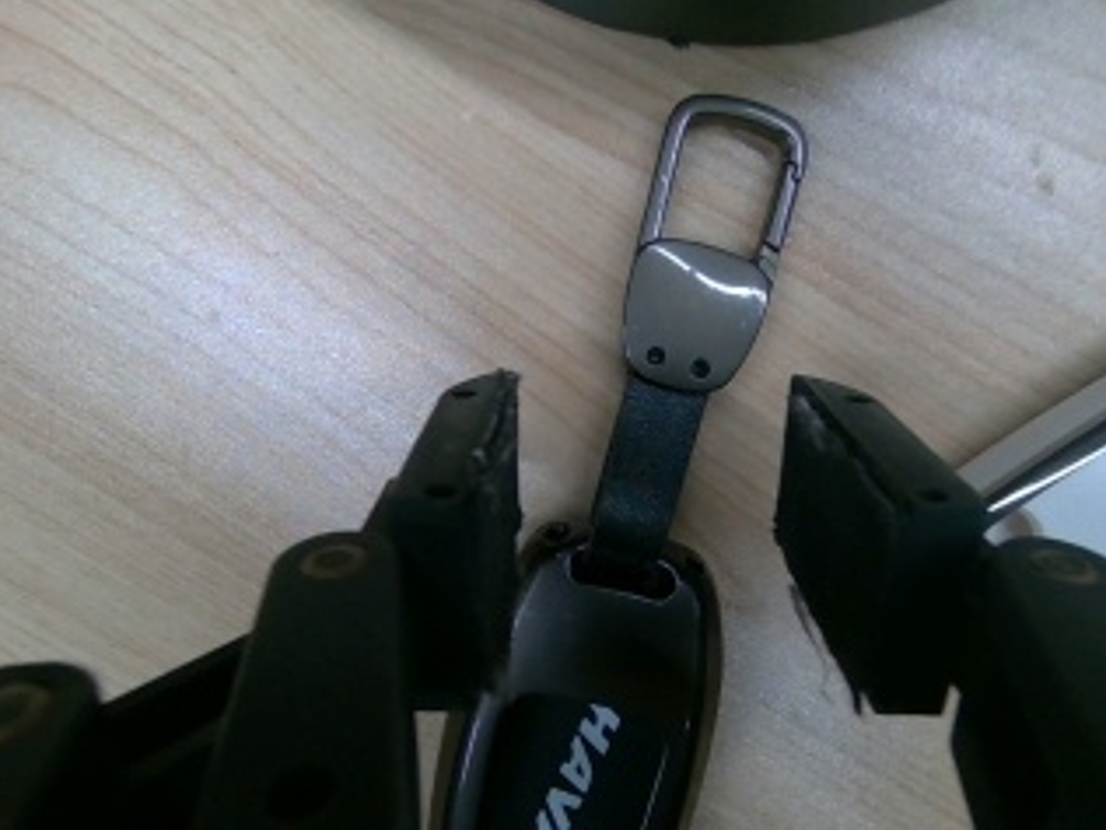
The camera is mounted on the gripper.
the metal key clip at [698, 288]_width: 2.1 centimeters
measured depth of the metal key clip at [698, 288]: 9.4 centimeters
